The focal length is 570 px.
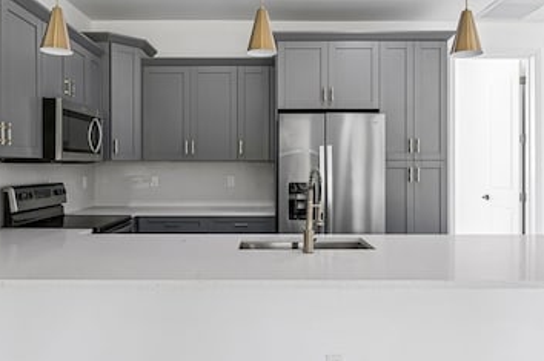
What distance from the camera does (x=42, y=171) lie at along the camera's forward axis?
3.96 m

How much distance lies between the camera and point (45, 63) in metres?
3.19

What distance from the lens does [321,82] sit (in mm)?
4467

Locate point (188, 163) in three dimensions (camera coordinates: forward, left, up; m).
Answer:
(5.08, 0.76, 0.15)

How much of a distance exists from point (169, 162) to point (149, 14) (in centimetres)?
127

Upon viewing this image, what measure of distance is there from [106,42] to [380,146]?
7.45 ft

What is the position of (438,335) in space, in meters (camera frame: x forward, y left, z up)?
(2.26, -0.66, -0.61)

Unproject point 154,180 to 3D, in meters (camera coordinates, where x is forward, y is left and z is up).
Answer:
(5.05, 1.06, 0.00)

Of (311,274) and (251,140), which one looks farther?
(251,140)

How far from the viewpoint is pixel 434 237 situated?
9.07ft

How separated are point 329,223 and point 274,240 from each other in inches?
62.2

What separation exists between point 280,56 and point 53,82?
1.84m

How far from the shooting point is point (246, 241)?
261cm

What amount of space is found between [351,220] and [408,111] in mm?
1012

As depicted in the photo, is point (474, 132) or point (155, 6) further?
point (474, 132)

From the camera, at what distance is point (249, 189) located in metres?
5.07

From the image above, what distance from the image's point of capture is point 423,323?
2.26 m

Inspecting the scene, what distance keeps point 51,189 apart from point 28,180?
19cm

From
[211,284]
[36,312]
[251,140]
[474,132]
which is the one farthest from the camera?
[474,132]

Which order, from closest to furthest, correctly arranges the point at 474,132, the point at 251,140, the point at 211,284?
the point at 211,284
the point at 251,140
the point at 474,132

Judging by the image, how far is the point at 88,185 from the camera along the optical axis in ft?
16.0

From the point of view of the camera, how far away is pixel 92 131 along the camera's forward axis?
3.90m
